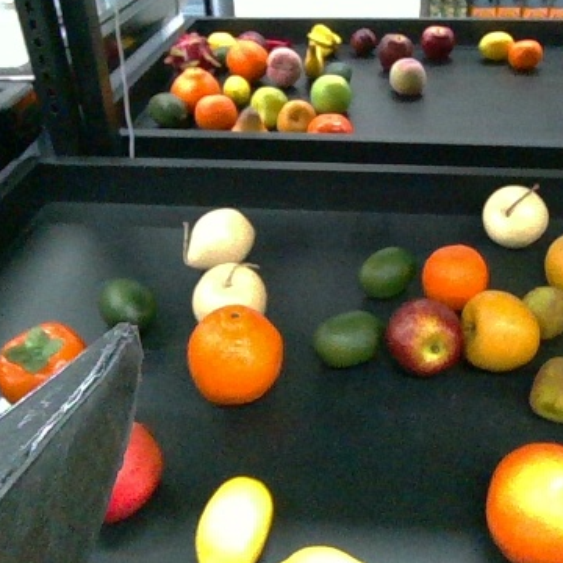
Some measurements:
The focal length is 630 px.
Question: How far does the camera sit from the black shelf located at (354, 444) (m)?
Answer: About 0.610 m from the camera.

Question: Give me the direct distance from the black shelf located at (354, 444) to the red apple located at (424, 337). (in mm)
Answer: Just about 134 mm.

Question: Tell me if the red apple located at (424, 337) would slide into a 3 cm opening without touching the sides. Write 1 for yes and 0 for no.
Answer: 0

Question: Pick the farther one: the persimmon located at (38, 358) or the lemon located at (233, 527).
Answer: The persimmon.

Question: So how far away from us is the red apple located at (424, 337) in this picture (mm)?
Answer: About 666 mm from the camera.

